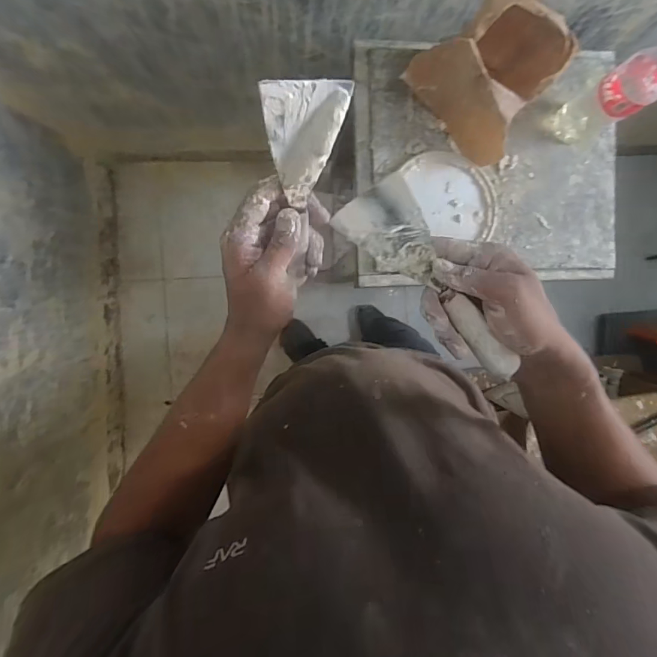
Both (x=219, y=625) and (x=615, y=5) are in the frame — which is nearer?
(x=219, y=625)

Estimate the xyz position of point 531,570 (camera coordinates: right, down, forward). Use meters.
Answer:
(0.102, 0.118, 0.208)

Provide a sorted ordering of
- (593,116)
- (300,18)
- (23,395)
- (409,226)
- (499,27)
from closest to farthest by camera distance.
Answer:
(409,226) → (499,27) → (593,116) → (300,18) → (23,395)

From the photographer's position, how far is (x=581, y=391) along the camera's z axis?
0.324 metres

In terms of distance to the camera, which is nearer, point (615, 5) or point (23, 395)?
point (615, 5)

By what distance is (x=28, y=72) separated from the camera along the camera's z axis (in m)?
0.869

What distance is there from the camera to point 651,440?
98.3cm

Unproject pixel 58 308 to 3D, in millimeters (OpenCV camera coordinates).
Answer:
(-658, -58, 1138)

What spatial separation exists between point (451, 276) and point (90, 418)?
1.293 metres

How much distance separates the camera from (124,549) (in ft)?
1.188

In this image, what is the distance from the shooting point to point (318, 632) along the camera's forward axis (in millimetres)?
204

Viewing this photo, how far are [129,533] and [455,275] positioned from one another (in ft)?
1.087

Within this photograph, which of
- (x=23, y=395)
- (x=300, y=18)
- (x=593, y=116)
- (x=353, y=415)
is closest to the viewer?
(x=353, y=415)

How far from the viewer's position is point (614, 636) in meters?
0.183

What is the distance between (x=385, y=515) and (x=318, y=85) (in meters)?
0.276

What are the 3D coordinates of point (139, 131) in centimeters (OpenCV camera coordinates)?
(-49.7, -53.7, 117.1)

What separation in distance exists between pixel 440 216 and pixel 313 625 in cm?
57.6

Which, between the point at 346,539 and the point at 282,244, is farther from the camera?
the point at 282,244

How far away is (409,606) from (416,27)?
33.61 inches

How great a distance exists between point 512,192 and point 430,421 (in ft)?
1.595

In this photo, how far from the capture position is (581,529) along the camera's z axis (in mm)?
230

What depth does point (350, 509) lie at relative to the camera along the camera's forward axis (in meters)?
0.264

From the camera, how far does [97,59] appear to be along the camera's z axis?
847 millimetres
